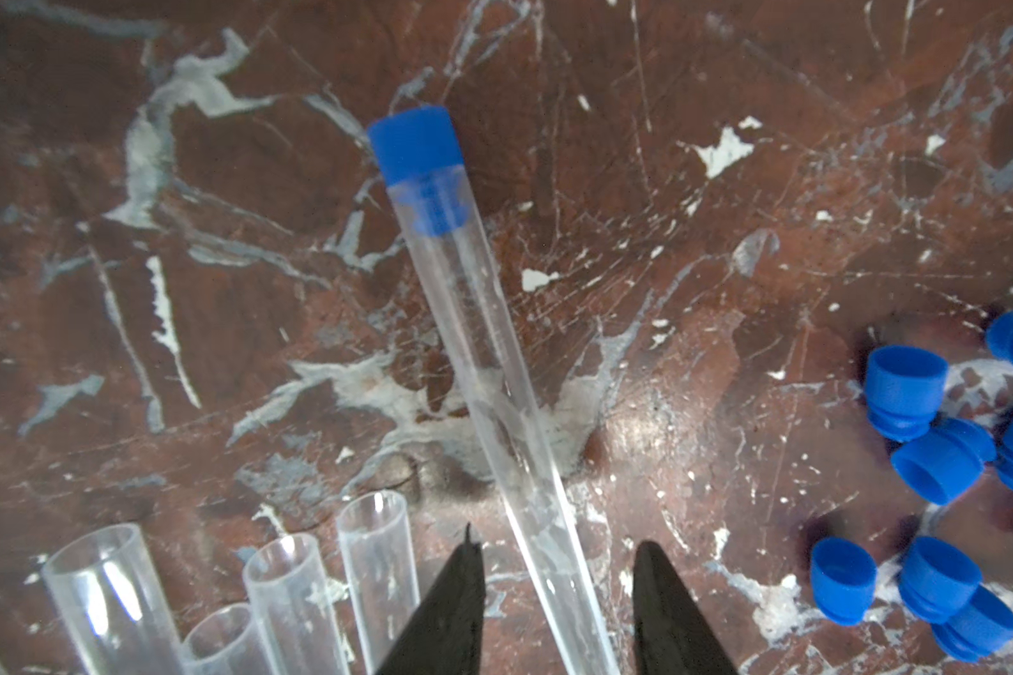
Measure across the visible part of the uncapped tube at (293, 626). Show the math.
Physical size: about 1.9 cm
Edge pixels: (264, 635), (336, 615)
Size in the image = sqrt((336 - 264)^2 + (635 - 615)^2) = 75 px
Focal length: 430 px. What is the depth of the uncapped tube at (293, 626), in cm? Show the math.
Depth = focal length * physical size / size in the image = 430 * 1.9 / 75 = 10.9 cm
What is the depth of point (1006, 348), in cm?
11.0
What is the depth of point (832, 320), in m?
0.110
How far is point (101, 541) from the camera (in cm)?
10.2
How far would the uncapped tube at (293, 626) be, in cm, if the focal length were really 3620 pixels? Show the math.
Depth = focal length * physical size / size in the image = 3620 * 1.9 / 75 = 91.7 cm
